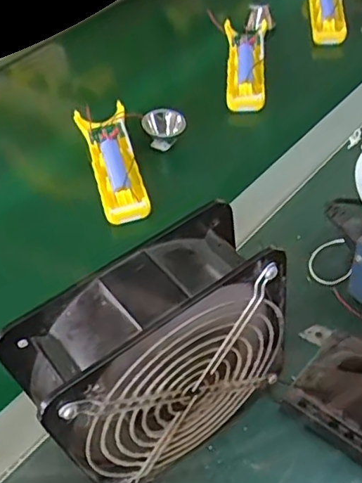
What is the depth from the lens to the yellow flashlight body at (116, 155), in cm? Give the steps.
Opposite edges: (80, 112), (112, 225)
Real size parallel to the image plane ≈ 11.6 cm
Size in the image = √((112 − 80)² + (225 − 112)²) = 117 px
Focal length ≈ 540 px
Depth = focal length × real size / size in the image = 540 × 11.6 / 117 = 53.5 cm
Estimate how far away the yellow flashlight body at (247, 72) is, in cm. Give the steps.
Opposite edges: (228, 19), (232, 112)
Real size parallel to the image plane ≈ 11.0 cm
Size in the image = √((232 − 228)² + (112 − 19)²) = 93 px
Depth = focal length × real size / size in the image = 540 × 11.0 / 93 = 63.9 cm
